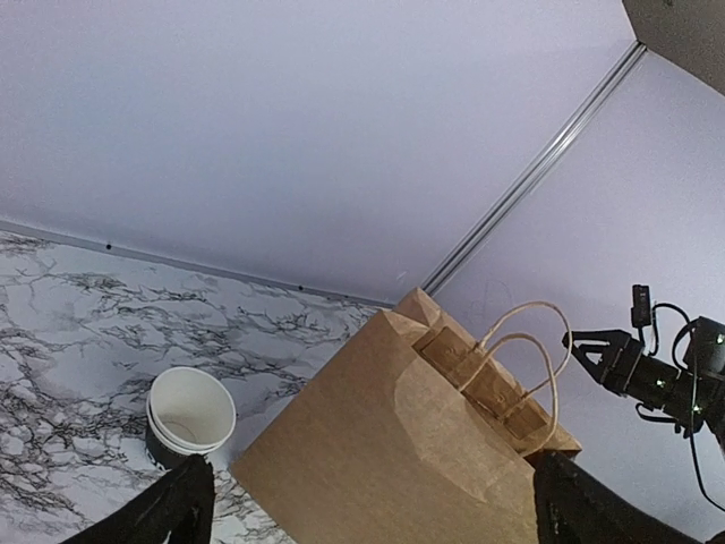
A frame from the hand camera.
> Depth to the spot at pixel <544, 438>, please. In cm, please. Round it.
34 centimeters
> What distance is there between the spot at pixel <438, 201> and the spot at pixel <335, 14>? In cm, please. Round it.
46 centimeters
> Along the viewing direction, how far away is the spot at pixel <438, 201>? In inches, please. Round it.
32 inches
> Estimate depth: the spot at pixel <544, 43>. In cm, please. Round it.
61 centimeters
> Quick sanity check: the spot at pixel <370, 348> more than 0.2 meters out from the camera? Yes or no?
yes
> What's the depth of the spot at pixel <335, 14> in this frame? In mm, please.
456 millimeters
